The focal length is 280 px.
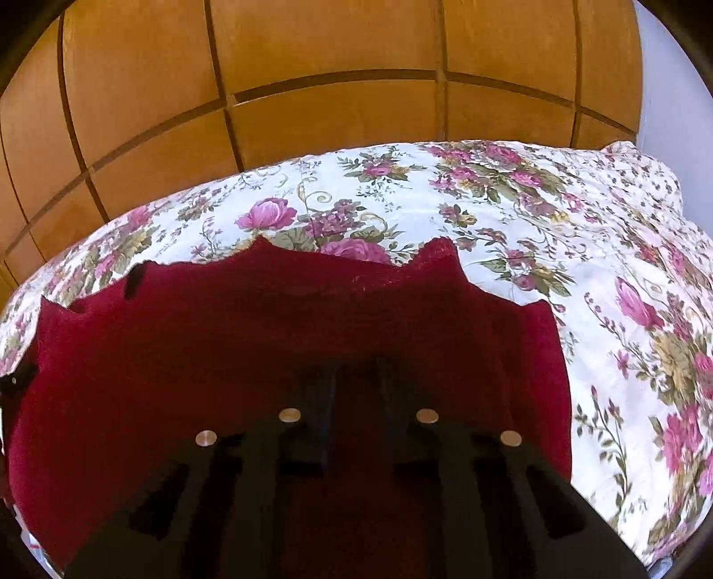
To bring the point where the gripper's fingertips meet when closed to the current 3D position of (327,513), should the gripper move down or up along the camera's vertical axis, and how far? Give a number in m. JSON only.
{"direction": "down", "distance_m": 0.039}

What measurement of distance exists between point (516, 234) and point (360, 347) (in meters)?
0.192

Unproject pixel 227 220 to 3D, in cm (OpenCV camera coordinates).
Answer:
(-14.0, -8.4, 26.8)

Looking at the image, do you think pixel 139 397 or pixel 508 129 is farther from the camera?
pixel 508 129

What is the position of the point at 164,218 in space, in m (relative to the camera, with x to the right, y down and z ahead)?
(-0.274, -0.113, 0.310)

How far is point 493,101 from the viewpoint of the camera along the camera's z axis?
40.0 cm

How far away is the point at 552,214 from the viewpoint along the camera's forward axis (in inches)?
9.63

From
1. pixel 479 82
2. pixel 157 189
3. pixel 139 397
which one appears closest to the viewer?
pixel 139 397

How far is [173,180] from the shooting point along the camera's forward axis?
435mm

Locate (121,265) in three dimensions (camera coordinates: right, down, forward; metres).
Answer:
(-0.297, -0.041, 0.252)

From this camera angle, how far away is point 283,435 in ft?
0.222

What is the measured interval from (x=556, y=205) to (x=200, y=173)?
1.976ft

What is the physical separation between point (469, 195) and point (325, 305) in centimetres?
23.1

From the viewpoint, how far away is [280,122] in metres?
0.406

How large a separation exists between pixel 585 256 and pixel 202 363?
0.304m

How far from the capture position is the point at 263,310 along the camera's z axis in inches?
5.04

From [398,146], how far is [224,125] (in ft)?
1.045

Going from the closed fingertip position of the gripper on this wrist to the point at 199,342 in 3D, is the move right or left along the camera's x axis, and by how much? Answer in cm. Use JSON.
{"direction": "left", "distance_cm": 7.9}

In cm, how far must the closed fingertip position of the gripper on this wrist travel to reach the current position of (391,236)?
12.8

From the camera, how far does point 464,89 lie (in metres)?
0.386

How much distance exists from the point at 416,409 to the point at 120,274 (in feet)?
1.145

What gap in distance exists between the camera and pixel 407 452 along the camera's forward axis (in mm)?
63

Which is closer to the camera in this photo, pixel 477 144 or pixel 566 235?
pixel 566 235

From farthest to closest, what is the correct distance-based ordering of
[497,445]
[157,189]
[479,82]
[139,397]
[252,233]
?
[157,189]
[479,82]
[252,233]
[139,397]
[497,445]

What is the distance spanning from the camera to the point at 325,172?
322 millimetres

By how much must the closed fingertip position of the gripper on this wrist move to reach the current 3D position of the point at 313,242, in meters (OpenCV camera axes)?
(-0.036, -0.083, 0.094)
